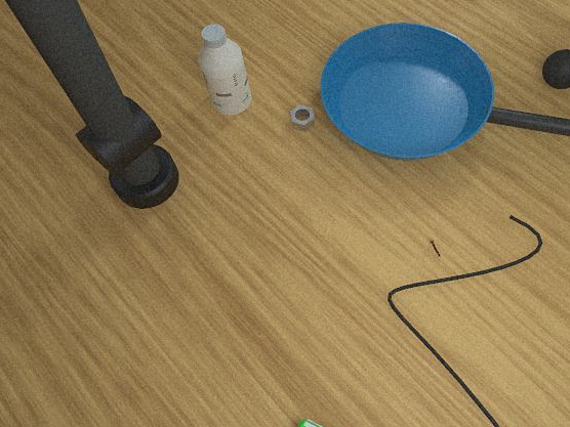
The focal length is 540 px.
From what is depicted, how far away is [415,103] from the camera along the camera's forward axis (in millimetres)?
766

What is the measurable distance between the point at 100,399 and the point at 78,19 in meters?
0.41

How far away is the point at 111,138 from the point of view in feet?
2.01

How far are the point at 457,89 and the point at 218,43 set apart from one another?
0.35 m

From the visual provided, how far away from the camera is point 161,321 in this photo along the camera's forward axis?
0.66 metres

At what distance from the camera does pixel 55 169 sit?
0.77 metres

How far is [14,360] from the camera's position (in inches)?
25.77

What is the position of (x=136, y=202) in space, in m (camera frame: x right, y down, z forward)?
(-0.191, -0.015, 0.712)

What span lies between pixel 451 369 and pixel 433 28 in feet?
1.59

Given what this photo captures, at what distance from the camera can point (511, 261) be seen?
650 millimetres

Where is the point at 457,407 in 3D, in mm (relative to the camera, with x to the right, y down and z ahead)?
(190, 212, 582)

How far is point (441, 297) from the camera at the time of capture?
25.13 inches

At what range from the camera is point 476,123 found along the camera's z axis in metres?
0.71

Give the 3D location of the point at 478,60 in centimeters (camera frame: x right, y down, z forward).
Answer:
(27.6, -21.8, 74.5)

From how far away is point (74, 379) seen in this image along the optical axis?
0.64m
